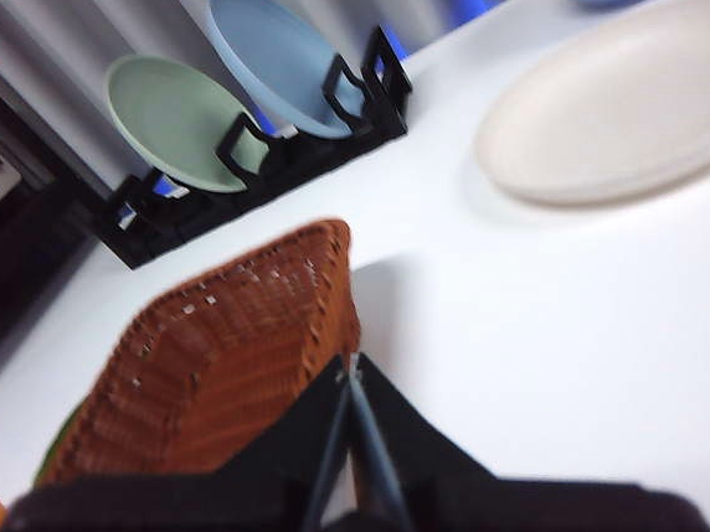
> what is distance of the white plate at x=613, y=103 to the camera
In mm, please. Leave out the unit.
400
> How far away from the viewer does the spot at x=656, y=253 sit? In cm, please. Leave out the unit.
29
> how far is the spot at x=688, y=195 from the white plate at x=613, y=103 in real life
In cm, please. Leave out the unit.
12
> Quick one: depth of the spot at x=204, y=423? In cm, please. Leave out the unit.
37
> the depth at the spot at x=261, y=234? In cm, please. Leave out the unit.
58
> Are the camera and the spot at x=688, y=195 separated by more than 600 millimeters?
No.
